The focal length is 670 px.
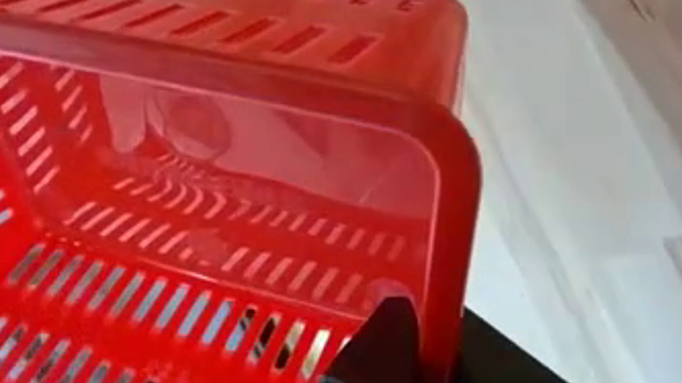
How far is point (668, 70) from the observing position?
25.7cm

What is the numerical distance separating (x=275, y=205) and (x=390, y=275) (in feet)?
0.125

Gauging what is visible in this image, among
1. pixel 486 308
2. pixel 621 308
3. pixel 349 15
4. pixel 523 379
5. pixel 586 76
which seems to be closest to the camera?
pixel 523 379

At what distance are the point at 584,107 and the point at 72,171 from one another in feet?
0.677

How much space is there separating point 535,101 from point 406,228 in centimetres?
15.4

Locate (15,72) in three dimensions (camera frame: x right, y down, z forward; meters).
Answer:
(-0.090, -0.033, 0.188)

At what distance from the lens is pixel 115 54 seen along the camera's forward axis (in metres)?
0.083

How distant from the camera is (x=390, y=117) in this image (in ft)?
0.240

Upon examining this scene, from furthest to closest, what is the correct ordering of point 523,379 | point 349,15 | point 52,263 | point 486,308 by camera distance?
point 486,308, point 52,263, point 349,15, point 523,379

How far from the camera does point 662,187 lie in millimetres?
273

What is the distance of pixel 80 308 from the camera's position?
0.618 ft

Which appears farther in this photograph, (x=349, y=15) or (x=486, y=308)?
(x=486, y=308)

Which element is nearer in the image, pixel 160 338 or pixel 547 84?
pixel 160 338

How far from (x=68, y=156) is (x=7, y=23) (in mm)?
118

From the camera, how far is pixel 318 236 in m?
0.185

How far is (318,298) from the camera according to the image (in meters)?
0.185

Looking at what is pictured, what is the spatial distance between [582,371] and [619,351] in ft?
0.087

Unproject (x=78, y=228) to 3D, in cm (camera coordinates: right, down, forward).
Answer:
(-8.0, 1.1, 20.6)

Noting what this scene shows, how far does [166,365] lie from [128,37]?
113 mm

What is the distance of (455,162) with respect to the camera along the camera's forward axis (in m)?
0.072

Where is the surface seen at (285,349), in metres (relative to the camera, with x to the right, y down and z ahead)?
(-0.015, 0.042, 0.177)

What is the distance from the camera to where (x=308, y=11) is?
0.349ft

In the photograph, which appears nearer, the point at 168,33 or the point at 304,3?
the point at 168,33
